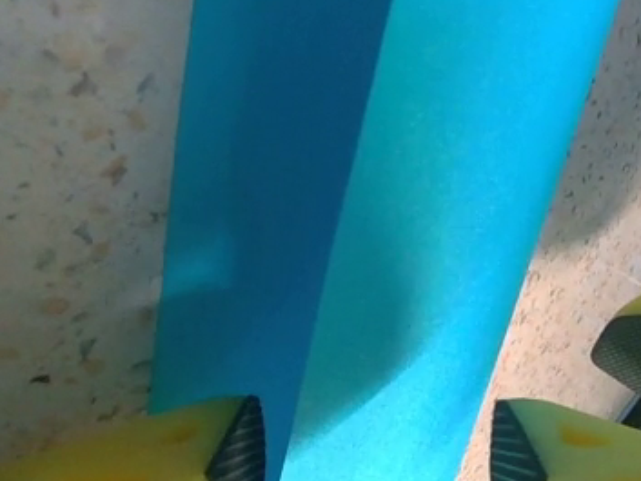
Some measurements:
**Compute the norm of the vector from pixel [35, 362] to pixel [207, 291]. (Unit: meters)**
Around 0.019 meters.

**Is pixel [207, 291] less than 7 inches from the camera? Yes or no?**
Yes.

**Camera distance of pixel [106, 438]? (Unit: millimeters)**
Around 80 millimeters.

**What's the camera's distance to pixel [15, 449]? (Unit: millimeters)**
Around 81 millimeters.

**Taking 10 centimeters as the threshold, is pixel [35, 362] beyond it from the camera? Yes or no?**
No.

